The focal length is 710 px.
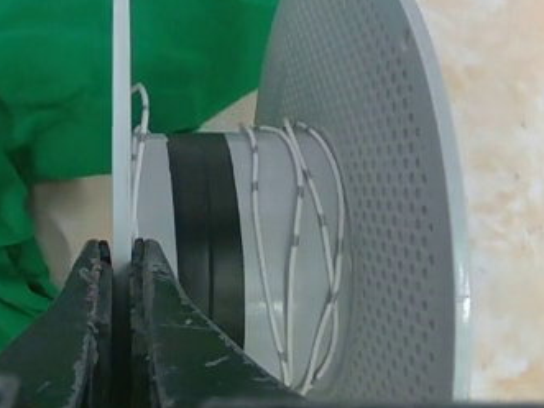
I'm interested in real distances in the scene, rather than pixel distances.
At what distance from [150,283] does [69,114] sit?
0.768 feet

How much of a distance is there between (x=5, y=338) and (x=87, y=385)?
26.8 cm

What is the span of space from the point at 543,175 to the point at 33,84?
268mm

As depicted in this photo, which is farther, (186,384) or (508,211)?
(508,211)

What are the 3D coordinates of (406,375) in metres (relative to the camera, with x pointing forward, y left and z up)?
(0.158, -0.027, -0.036)

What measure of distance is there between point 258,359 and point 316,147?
0.193 ft

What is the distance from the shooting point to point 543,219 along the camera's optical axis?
402 millimetres

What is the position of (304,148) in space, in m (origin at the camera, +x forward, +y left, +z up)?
(0.200, -0.008, 0.015)

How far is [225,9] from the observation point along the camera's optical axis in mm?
348

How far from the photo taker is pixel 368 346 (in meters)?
0.176

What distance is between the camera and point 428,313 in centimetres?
15.2

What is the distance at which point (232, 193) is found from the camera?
7.67 inches

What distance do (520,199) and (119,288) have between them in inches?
12.79

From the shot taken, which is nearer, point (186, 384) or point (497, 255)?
point (186, 384)

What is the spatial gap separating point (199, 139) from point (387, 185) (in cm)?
6.1

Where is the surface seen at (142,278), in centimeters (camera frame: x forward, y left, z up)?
(11.8, 2.2, -1.3)

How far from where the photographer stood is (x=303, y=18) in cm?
21.5

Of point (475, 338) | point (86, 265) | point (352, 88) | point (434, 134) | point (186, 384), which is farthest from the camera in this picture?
point (475, 338)

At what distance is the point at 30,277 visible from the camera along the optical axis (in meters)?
0.320

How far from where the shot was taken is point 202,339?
0.307 ft

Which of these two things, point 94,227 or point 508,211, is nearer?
point 94,227

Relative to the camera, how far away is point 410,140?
0.161 m

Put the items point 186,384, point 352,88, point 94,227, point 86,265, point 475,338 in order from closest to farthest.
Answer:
point 186,384 → point 86,265 → point 352,88 → point 94,227 → point 475,338
